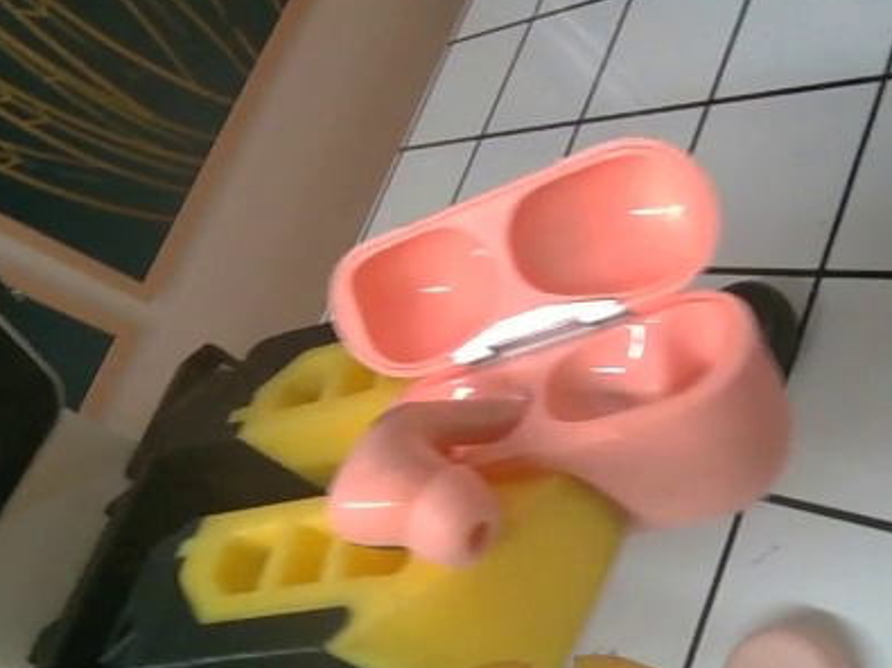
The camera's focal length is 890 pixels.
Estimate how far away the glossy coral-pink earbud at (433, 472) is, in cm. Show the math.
Actual size ≈ 1.7 cm
Endpoints: (351, 455), (486, 483)
Size in the image = √((486 − 351)² + (483 − 455)²) = 138 px
Distance = focal length × actual size / size in the image = 890 × 1.7 / 138 = 11.0 cm
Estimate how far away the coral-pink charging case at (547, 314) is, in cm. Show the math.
Actual size ≈ 4.6 cm
Endpoints: (497, 189), (624, 506)
Size in the image = √((624 − 497)² + (506 − 189)²) = 341 px
Distance = focal length × actual size / size in the image = 890 × 4.6 / 341 = 12.0 cm
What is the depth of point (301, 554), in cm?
12.8
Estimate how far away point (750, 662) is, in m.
0.312
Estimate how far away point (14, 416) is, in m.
0.140
